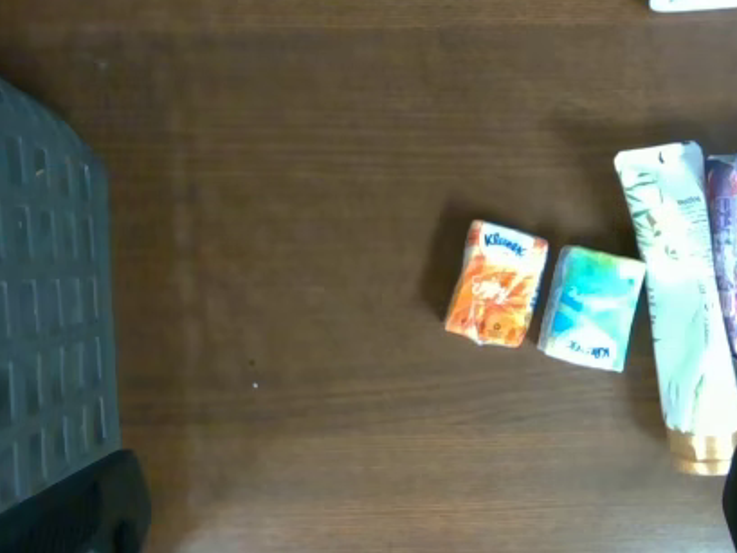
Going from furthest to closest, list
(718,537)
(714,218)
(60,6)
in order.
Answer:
(60,6) > (718,537) > (714,218)

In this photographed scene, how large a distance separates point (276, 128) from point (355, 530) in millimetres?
282

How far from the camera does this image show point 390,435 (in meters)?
0.406

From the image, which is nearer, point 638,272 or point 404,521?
point 638,272

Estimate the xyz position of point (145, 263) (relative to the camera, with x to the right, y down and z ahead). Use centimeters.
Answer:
(-15.0, -0.9, 41.9)

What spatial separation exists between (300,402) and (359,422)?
43 millimetres

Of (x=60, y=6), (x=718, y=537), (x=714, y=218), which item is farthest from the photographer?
(x=60, y=6)

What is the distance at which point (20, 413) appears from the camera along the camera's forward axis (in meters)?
0.296

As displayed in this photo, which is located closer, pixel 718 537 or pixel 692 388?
pixel 692 388

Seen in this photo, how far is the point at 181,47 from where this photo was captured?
0.414m

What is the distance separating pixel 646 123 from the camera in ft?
1.264

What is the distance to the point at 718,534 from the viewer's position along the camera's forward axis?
0.386m

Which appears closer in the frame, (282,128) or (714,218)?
(714,218)

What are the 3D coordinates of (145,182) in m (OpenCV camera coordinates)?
(-0.150, -0.064, 0.417)

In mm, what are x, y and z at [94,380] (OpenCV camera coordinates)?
(-166, 64, 382)

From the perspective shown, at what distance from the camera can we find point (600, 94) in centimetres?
38.8

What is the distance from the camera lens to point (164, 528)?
1.382ft

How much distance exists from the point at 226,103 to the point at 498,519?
1.125ft

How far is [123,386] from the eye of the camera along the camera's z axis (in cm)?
42.1

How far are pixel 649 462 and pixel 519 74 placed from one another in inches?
11.25

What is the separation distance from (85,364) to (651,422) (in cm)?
36.9

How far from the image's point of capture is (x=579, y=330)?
0.361 metres

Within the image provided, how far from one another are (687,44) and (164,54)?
1.183 ft
